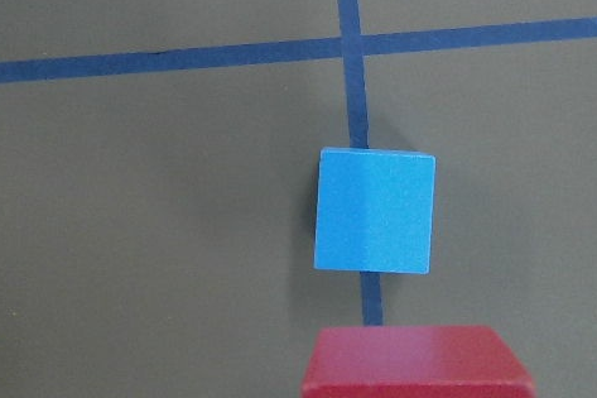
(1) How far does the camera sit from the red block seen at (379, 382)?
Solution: 12.9 cm
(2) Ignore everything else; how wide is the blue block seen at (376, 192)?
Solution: 4.6 cm
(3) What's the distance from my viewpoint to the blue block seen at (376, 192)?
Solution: 24.0 cm
